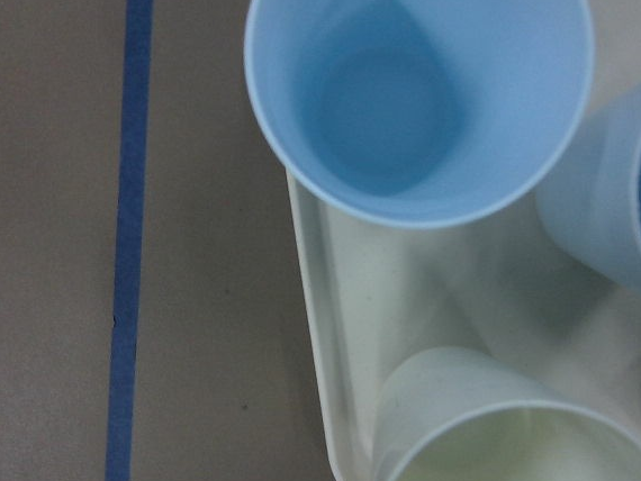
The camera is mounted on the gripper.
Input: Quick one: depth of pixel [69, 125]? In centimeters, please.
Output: 20.1cm.
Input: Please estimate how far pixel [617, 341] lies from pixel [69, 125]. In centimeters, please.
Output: 22.9cm.
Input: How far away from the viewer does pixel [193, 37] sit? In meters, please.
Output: 0.198m.
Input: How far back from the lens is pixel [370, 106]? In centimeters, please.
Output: 19.6cm.
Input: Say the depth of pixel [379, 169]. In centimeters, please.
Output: 19.7cm.
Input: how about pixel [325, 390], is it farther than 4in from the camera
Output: Yep.
